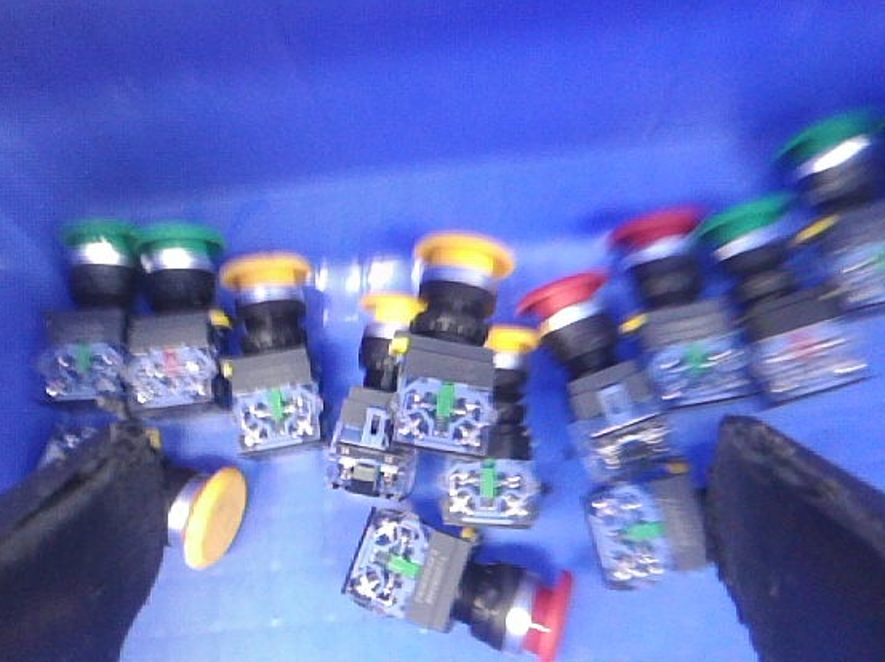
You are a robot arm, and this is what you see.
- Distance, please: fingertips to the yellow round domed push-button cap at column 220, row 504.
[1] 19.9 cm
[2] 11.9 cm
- 1
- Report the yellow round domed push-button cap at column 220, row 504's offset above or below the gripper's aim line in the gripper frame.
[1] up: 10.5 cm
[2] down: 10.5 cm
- 2
